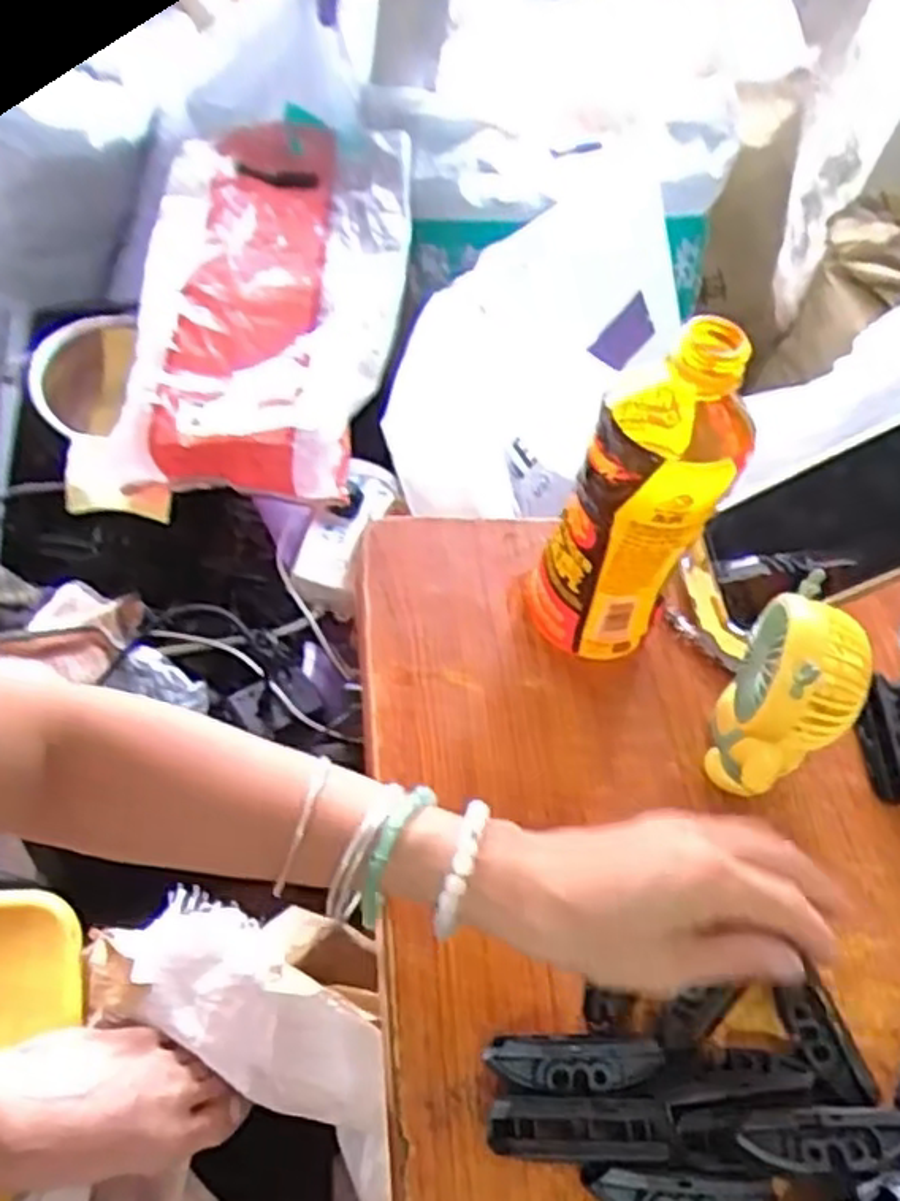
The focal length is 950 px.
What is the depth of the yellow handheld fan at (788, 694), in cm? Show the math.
Endpoints: (838, 607), (746, 797)
Real span: about 9.9 cm
Span in the image = sqrt((838 - 746)^2 + (797 - 607)^2) = 211 px
Depth = focal length * real span / span in the image = 950 * 9.9 / 211 = 44.6 cm
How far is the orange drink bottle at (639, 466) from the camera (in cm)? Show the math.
Endpoints: (739, 325), (550, 644)
Real span: about 17.8 cm
Span in the image = sqrt((739 - 550)^2 + (644 - 325)^2) = 371 px
Depth = focal length * real span / span in the image = 950 * 17.8 / 371 = 45.6 cm
